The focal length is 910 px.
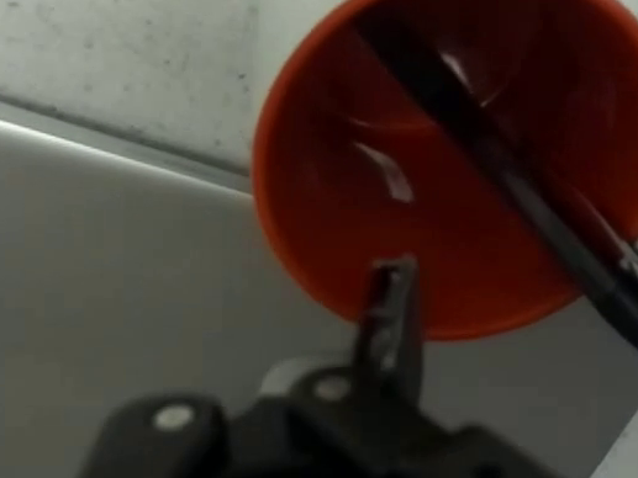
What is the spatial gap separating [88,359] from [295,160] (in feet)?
0.401

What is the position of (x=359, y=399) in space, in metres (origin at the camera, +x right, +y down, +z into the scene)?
(0.005, 0.020, 0.116)

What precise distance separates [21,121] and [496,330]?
0.138 metres

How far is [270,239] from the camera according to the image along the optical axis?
0.566 ft

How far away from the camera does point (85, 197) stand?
0.260 metres

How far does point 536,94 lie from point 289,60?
8.8 cm

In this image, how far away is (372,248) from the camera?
0.202 meters

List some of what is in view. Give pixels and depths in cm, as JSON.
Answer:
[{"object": "pen", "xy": [530, 196], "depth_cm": 18.5}, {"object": "white cup", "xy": [596, 69], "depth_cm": 18.6}]

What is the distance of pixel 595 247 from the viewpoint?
176 mm

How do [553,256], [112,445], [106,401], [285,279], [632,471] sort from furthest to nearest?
[632,471] → [106,401] → [285,279] → [553,256] → [112,445]

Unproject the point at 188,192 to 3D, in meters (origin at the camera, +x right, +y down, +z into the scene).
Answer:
(-0.035, -0.013, 0.260)

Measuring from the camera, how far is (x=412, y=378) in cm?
14.2

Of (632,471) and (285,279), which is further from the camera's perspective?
(632,471)

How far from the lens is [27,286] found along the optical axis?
0.901ft

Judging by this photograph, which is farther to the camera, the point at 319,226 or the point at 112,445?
the point at 319,226

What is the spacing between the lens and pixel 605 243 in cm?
17.6

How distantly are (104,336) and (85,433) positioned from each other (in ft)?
0.126

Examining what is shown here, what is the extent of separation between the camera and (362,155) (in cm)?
23.1
